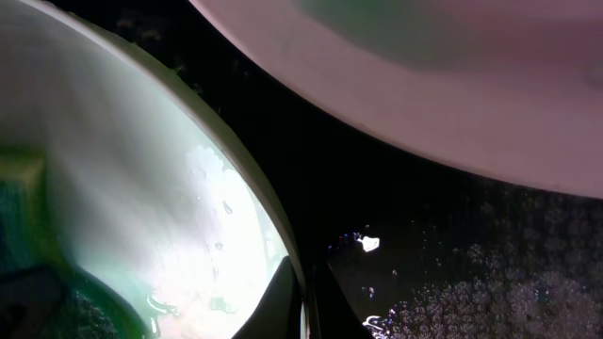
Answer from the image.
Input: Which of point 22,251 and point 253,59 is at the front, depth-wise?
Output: point 253,59
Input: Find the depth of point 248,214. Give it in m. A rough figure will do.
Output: 0.10
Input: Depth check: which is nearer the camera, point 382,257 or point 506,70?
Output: point 506,70
